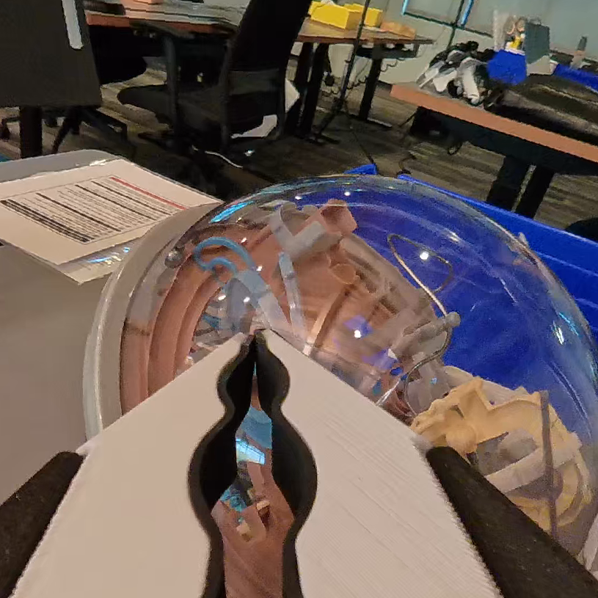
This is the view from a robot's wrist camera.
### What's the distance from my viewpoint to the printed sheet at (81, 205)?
approx. 25.4 in

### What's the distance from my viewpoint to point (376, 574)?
approx. 2.8 in

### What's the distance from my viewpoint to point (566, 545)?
approx. 6.6 in

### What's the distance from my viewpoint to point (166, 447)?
approx. 3.6 in

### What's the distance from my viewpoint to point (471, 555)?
approx. 2.9 in

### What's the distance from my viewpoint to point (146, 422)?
approx. 3.9 in

